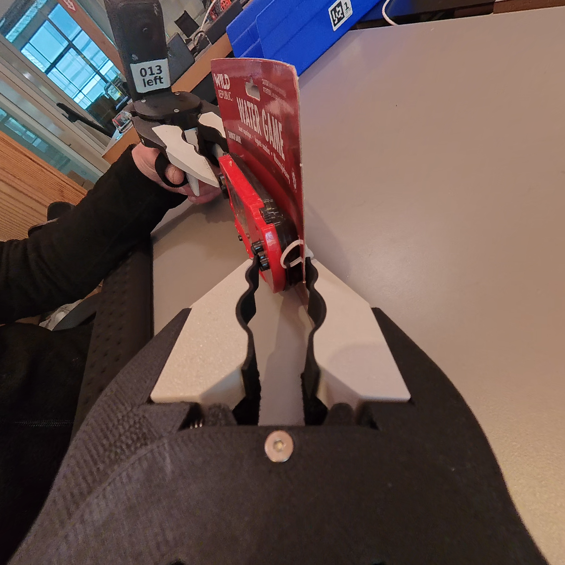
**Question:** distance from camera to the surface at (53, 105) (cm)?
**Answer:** About 375.9 centimeters

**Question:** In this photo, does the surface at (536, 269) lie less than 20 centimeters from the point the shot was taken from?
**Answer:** Yes

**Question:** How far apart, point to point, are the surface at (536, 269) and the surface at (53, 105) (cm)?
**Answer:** About 593.1 centimeters

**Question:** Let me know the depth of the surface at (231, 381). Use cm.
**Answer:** About 6.8 centimeters

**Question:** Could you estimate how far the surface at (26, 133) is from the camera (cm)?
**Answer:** About 333.3 centimeters

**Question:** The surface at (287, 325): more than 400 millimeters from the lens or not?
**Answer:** No

